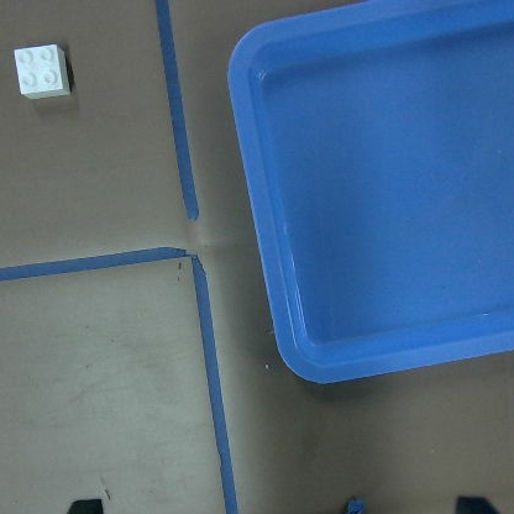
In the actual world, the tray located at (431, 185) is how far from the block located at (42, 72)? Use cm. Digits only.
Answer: 30.5
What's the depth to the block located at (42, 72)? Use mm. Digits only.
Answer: 421
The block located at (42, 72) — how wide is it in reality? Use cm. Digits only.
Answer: 3.6
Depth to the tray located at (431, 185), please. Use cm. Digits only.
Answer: 44.5
